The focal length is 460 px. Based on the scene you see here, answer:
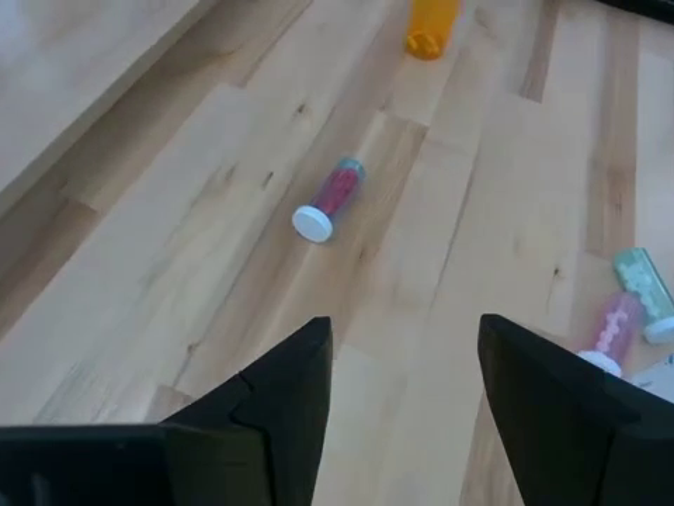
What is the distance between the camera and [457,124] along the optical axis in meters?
0.380

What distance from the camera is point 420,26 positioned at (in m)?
0.407

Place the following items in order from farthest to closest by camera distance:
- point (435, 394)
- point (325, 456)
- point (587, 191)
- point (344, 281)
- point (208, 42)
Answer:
point (208, 42)
point (587, 191)
point (344, 281)
point (435, 394)
point (325, 456)

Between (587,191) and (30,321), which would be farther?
(587,191)

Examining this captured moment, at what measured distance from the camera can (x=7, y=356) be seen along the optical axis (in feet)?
0.835

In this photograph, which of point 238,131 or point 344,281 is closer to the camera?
point 344,281

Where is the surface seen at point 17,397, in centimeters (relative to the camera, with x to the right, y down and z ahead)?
(-16.6, 7.5, 24.4)

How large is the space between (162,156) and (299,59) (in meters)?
0.155

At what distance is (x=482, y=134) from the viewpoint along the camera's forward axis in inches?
14.83

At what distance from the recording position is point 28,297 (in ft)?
0.896

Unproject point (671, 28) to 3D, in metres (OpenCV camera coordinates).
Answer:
(0.381, -0.255, 0.493)

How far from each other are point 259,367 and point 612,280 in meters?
0.312

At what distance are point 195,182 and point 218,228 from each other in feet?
0.143

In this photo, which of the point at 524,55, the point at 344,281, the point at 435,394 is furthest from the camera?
the point at 524,55

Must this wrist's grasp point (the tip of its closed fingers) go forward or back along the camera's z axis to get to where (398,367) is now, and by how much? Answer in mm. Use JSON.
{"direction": "forward", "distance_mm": 158}

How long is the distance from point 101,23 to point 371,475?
353mm

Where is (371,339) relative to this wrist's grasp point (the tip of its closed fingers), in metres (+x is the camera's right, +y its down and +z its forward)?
(0.005, 0.032, 0.167)

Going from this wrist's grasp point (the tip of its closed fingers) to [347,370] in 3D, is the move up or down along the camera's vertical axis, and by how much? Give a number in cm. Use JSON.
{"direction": "down", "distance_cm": 4.8}

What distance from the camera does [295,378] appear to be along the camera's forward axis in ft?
0.239

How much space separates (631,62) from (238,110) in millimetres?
401

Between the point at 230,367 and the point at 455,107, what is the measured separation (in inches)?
11.15

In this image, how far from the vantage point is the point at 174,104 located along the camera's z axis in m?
0.365

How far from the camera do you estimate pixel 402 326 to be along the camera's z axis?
0.281 m

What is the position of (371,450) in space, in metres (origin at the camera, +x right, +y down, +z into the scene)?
(0.019, 0.106, 0.242)

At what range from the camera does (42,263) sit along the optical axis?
28.5 cm

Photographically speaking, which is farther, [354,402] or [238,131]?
[238,131]

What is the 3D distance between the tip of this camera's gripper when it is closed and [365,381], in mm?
162
